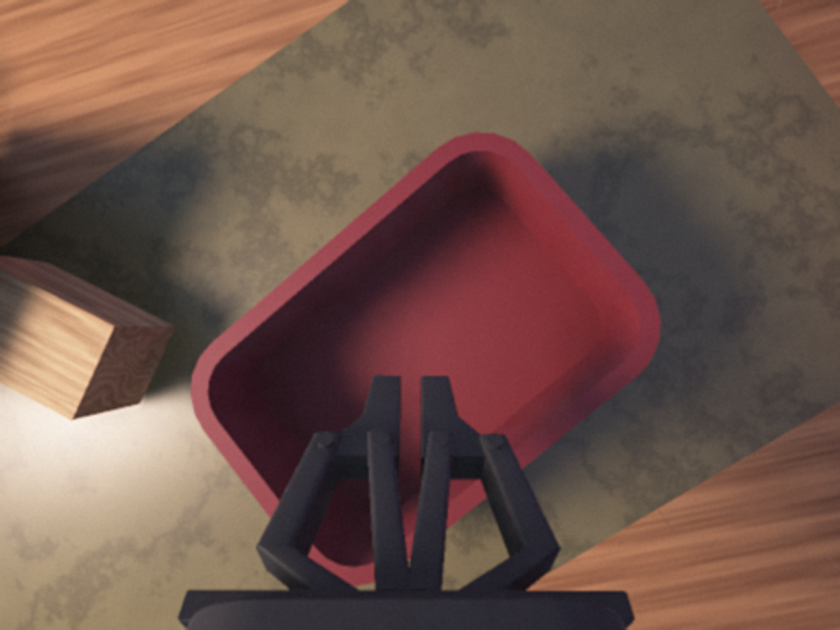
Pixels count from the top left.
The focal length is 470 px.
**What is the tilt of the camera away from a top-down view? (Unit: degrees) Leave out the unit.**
6

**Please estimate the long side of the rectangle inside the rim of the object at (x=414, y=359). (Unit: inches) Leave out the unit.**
6

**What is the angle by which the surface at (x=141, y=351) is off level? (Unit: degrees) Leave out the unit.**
90

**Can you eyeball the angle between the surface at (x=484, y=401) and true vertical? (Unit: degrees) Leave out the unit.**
90

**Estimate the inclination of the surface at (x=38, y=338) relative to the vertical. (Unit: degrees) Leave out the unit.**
90

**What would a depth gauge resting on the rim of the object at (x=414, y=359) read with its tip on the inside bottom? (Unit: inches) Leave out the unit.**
2

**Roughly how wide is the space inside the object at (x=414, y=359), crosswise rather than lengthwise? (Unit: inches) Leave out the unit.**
4

